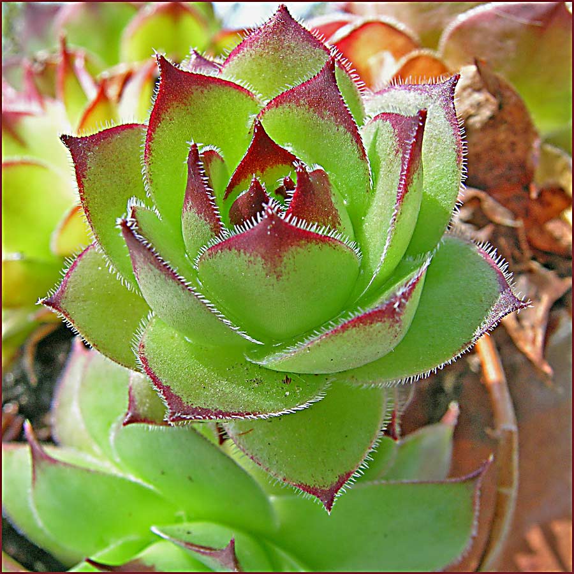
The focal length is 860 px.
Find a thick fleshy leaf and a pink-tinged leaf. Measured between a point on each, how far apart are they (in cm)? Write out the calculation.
Thick fleshy leaf: pixel (381, 537), depth: about 12.1 cm
Pink-tinged leaf: pixel (217, 380), depth: about 9.7 cm
Difference across the image: about 3.2 cm
Depth difference = 12.1 - 9.7 = 2.4 cm
Total distance = sqrt(difference across the image^2 + depth difference^2) = sqrt(3.2^2 + 2.4^2) = 4.0 cm
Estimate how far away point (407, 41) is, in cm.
16.0
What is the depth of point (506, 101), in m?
0.152
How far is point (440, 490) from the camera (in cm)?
12.0
